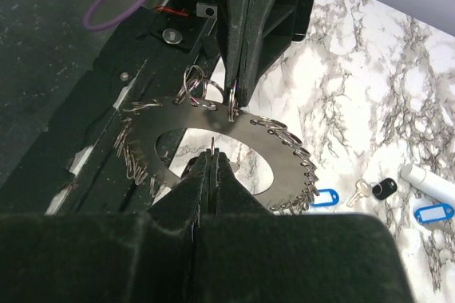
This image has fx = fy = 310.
Question: Would a small move of the gripper to the camera's right take it farther from the blue-tagged key near x=437, y=212?
[a] no [b] yes
Answer: [a] no

Question: Poking the black-tagged key near x=382, y=190 so it moves away from the image's vertical centre line: left or right side?
[a] left [b] right
Answer: [a] left

Question: Holding the black-tagged key near x=382, y=190 still, which way must the gripper be shifted, left or right as the camera sees it, to end up at the black-tagged key near x=382, y=190?
[a] right [b] left
Answer: [a] right

Question: For the quickest grab of the blue-tagged key near x=437, y=212, should the gripper parked at the left or right edge of the picture be used?
[a] left [b] right
Answer: [b] right

